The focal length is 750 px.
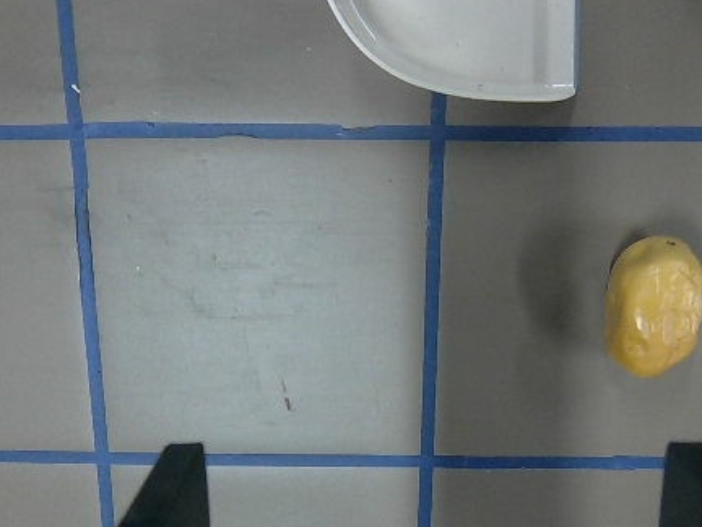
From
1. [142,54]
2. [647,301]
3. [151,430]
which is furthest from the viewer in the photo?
[151,430]

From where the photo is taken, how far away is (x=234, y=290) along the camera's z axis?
522 millimetres

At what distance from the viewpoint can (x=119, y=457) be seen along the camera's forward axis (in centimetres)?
53.3

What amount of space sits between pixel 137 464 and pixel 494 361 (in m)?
0.262

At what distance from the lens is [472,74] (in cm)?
47.5

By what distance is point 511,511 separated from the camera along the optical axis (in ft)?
1.744

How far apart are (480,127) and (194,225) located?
203 millimetres

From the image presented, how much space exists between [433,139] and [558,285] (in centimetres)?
13.1

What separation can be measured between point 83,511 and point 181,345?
14.2 centimetres

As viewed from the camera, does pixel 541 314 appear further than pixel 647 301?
Yes

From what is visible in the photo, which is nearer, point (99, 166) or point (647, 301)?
point (647, 301)

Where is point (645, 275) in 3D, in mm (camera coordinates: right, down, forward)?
(182, 8, 458)

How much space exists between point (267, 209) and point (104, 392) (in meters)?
0.172

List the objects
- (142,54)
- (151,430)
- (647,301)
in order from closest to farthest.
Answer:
1. (647,301)
2. (142,54)
3. (151,430)

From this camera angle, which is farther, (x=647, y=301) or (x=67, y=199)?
(x=67, y=199)

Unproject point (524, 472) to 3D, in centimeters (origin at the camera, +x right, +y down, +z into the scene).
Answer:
(12.3, 14.9, 52.8)

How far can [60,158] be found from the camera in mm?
504

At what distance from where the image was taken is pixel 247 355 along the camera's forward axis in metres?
0.525

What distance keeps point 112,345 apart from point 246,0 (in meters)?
0.248

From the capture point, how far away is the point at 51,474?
535 mm

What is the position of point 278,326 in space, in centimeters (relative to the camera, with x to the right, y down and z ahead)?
(-5.0, 4.4, 52.3)

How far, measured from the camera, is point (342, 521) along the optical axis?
0.536 metres

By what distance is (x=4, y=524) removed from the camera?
540 millimetres
